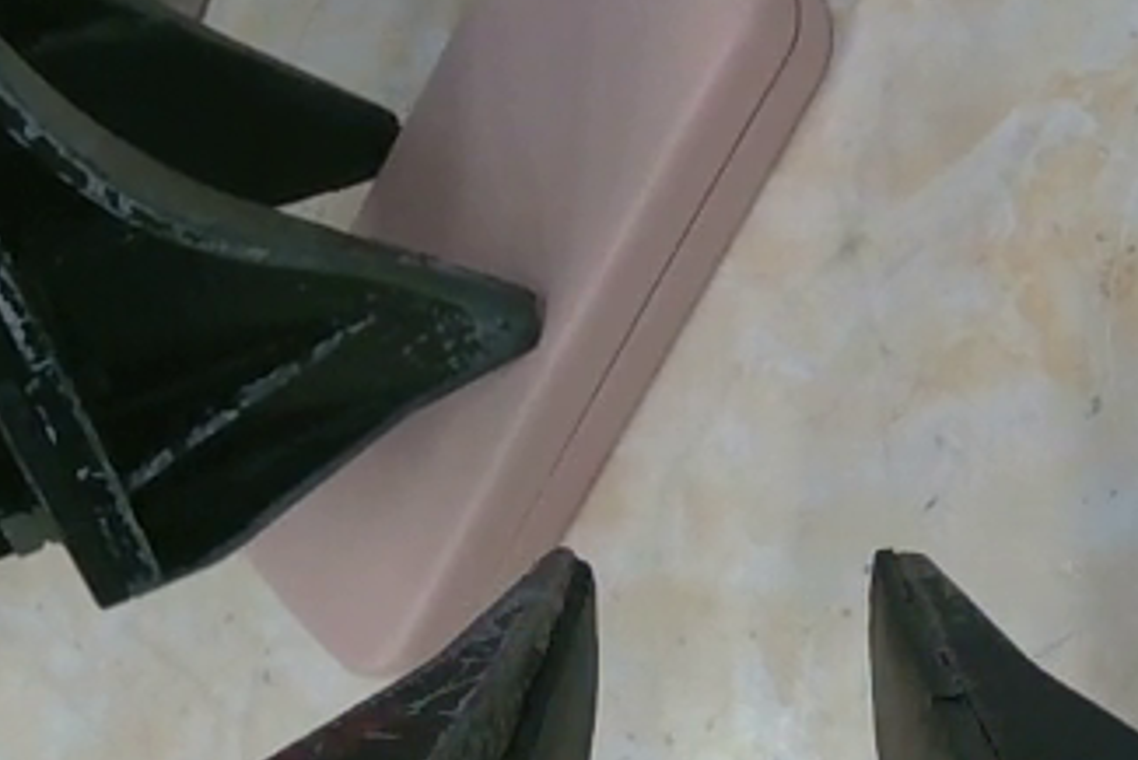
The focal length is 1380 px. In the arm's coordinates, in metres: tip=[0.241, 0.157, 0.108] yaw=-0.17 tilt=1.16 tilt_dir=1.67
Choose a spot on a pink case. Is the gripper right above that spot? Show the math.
Pink case: pixel (628, 71)
Spot straight below the gripper: (1047, 617)
Offset right in the picture ≈ -0.063 m
Offset up in the picture ≈ 0.099 m
Picture right, in the arm's axes = (cos(yaw), sin(yaw)) = (cos(-0.17), sin(-0.17)) = (0.986, -0.169)
Picture up, in the arm's axes = (-sin(yaw), cos(yaw)) = (0.169, 0.986)
Move = offset right * picture right + offset up * picture up = -0.063 * (0.986, -0.169) + 0.099 * (0.169, 0.986) = (-0.045, 0.108) m
Goal = tip + move = (0.241, 0.157) + (-0.045, 0.108) = (0.196, 0.265) m
Distance to move = sqrt((-0.045)^2 + 0.108^2) = 0.117 m
Lined up (within 0.02 m)? 0.117 >= 0.02, so no
